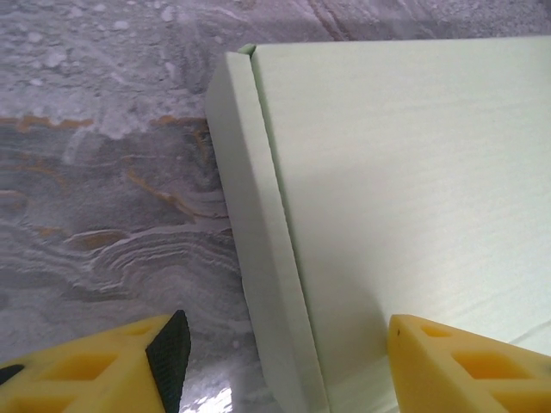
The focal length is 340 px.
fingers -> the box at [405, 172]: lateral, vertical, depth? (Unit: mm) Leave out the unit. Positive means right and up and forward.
(+35, +38, +25)
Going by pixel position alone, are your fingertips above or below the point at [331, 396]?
above
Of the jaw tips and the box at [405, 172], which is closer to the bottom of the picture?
the jaw tips
